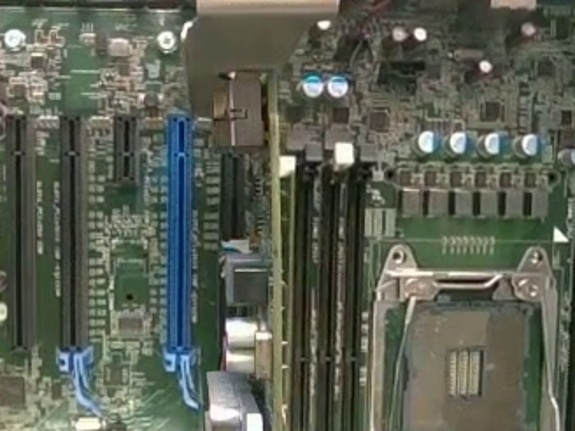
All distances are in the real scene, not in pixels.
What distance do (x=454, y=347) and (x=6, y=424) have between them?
0.182 meters

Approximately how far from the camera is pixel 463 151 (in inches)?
11.12

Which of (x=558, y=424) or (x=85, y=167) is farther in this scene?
(x=558, y=424)

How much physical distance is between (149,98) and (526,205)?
0.153 meters

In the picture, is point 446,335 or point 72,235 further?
point 446,335

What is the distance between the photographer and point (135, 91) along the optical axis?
0.872ft

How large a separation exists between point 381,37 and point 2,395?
20.4 cm

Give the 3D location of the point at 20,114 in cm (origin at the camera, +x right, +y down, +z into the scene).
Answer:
(-10.0, -3.8, 25.3)

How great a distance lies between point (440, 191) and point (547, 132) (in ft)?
0.171

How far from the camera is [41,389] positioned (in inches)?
10.22

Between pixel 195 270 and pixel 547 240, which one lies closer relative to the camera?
pixel 195 270

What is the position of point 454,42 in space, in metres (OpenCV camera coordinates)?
(0.065, -0.067, 0.286)

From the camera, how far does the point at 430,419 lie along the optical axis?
0.927 ft

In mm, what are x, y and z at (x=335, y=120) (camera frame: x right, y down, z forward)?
(18, -37, 278)

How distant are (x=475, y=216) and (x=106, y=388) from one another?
0.531ft

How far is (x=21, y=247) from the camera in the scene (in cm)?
25.7

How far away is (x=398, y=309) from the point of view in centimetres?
28.1

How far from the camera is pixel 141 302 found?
0.266 m

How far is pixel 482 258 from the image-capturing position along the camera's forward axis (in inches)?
11.32

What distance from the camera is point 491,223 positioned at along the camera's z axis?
288 mm

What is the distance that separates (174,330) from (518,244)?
14.2cm
